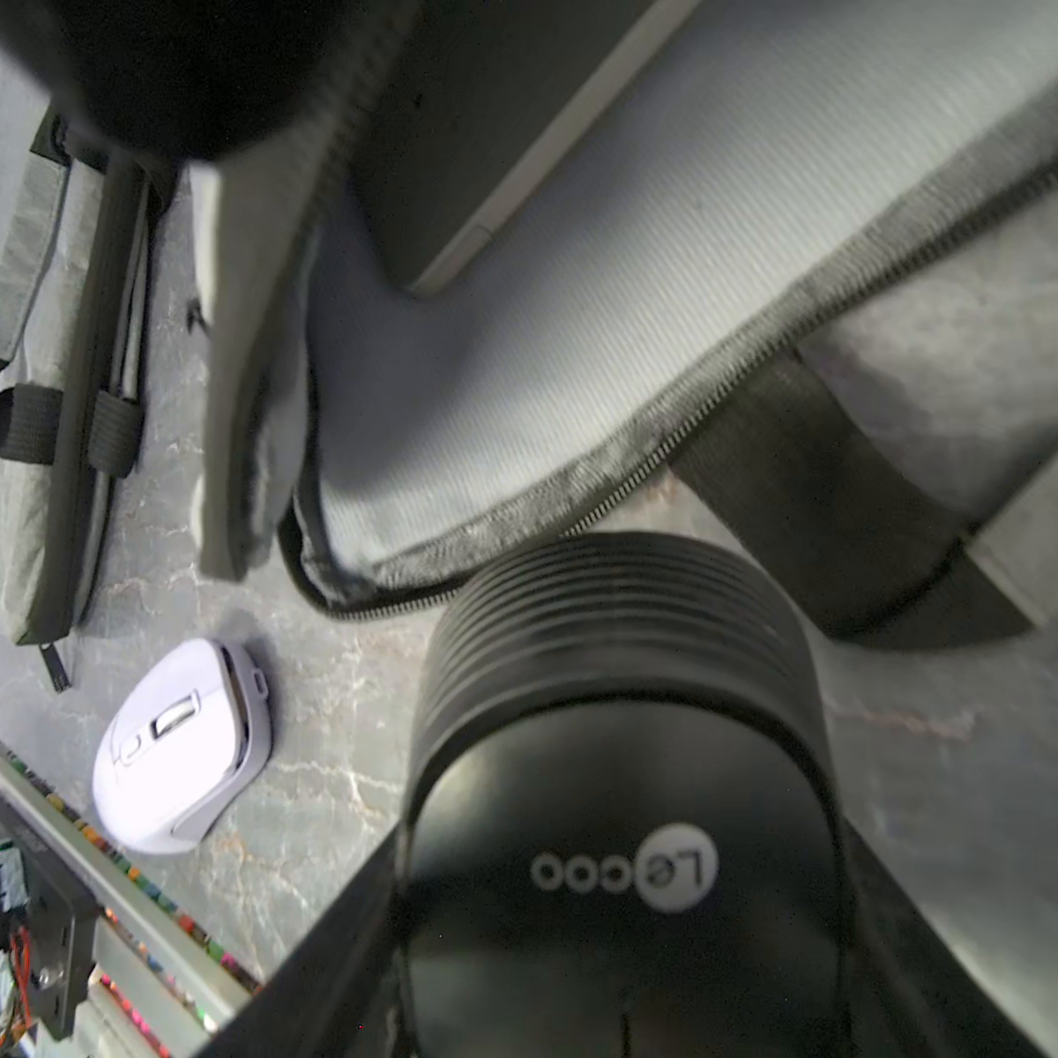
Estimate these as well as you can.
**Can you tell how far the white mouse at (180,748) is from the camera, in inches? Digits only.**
8.6

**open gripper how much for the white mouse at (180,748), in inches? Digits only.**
2.2

